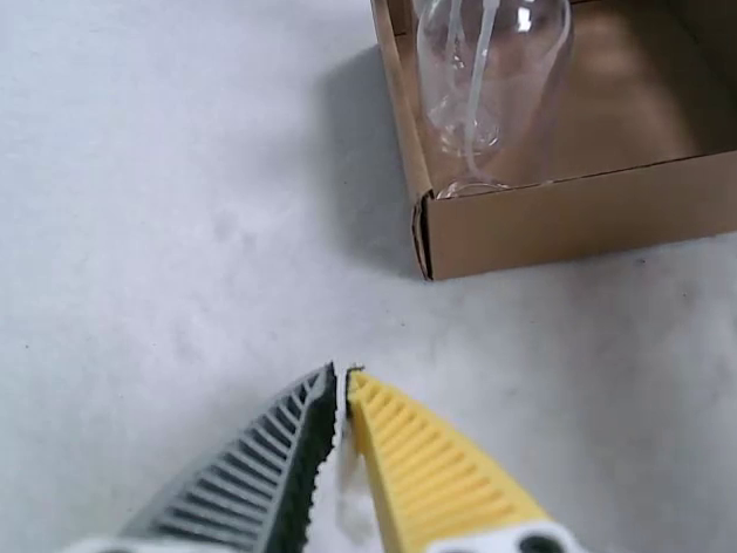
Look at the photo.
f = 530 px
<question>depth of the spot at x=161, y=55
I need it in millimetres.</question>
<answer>301 mm</answer>
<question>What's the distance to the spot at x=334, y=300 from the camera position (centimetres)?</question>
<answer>21.1 cm</answer>
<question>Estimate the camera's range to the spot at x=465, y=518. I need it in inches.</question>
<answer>3.2 in</answer>
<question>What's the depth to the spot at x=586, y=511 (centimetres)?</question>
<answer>15.9 cm</answer>
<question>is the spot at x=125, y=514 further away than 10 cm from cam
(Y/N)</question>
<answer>Y</answer>
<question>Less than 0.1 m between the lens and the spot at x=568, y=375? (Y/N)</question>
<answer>N</answer>
